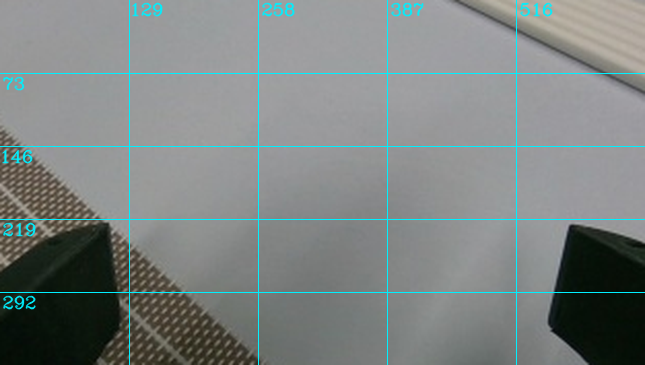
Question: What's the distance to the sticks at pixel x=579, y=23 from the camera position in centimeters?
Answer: ~18 cm

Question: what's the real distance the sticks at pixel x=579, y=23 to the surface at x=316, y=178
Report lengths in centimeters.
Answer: ~13 cm

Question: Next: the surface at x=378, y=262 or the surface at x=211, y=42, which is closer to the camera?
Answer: the surface at x=378, y=262

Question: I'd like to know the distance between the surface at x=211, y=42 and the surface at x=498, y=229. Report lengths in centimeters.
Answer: ~12 cm

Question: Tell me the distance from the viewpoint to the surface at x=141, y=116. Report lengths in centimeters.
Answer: ~15 cm

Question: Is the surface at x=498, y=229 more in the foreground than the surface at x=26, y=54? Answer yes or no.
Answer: yes

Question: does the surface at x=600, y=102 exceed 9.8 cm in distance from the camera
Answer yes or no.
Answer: yes

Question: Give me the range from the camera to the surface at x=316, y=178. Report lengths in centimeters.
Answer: ~14 cm

